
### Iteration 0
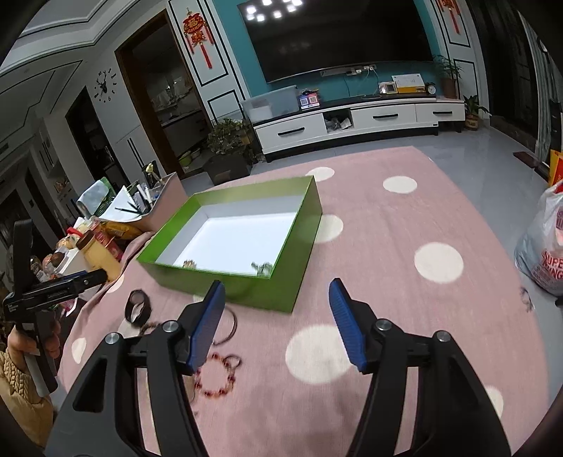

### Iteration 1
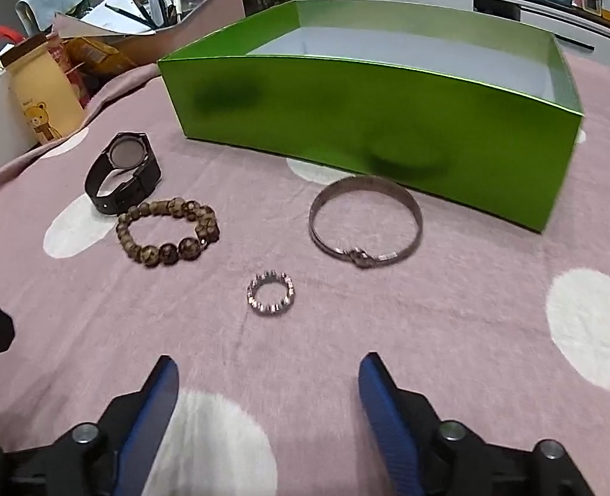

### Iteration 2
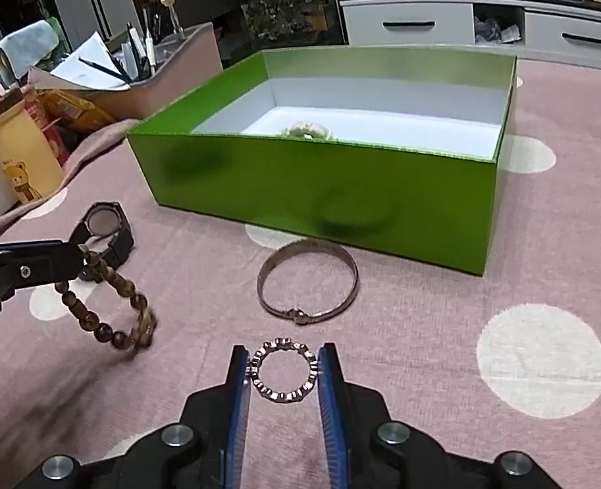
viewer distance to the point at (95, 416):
18.9 cm
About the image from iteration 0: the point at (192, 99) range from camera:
336.0 cm
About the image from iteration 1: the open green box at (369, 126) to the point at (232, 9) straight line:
44.5 cm
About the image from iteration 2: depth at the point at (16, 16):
274.7 cm
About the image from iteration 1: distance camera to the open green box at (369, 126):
19.0 cm
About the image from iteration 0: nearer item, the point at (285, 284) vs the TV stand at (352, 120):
the point at (285, 284)
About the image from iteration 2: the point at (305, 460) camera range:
15.7 cm
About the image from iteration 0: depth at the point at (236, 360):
21.4 cm
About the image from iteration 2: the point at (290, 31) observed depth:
186.5 cm
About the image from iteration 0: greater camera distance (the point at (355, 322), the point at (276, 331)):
the point at (276, 331)
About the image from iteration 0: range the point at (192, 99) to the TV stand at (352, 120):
326.3 cm
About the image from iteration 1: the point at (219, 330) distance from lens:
15.7 cm
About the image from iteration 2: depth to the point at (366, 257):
24.6 cm
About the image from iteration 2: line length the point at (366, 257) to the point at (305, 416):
10.8 cm
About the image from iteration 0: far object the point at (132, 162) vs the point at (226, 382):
the point at (132, 162)
